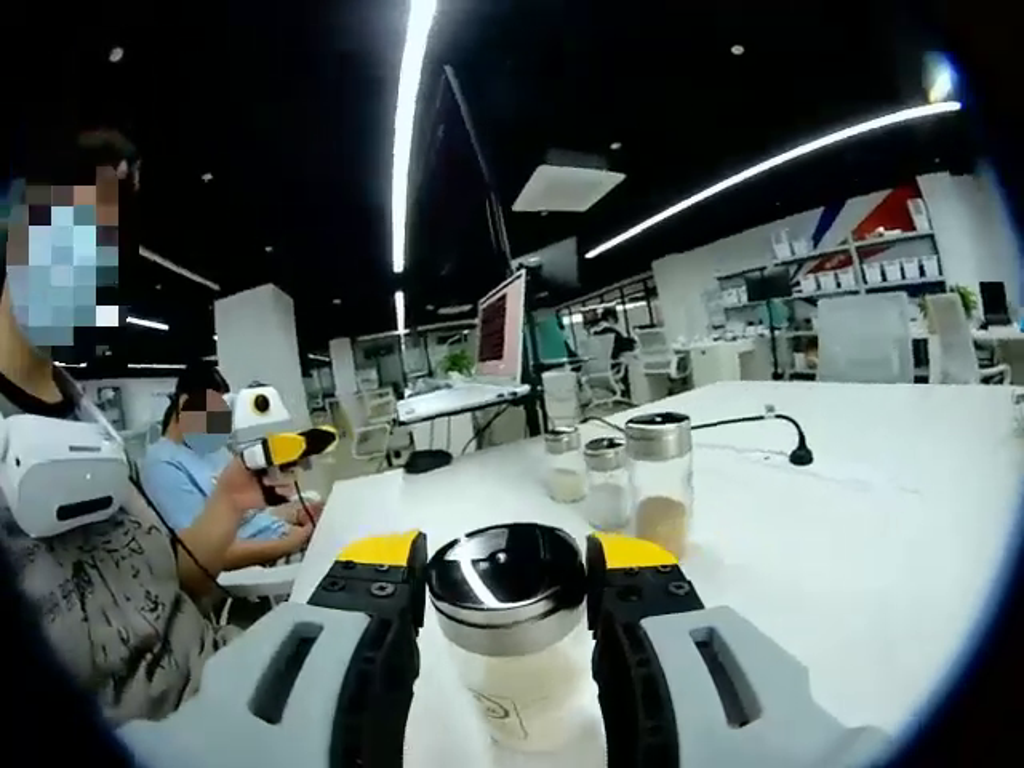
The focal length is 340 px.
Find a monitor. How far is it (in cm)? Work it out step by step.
Location: (500, 319)
Opposite edges: (498, 376), (502, 281)
Apparent size = √((502 − 498)² + (376 − 281)²) = 95 px
Physical size ≈ 22.9 cm
Depth = focal length × physical size / apparent size = 340 × 22.9 / 95 = 82.0 cm
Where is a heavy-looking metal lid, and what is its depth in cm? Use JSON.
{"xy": [602, 452], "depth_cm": 31.2}
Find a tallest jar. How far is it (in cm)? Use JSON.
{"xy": [660, 444], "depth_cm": 22.9}
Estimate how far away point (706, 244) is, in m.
4.403
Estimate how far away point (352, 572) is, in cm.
7.0
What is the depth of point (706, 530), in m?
0.261
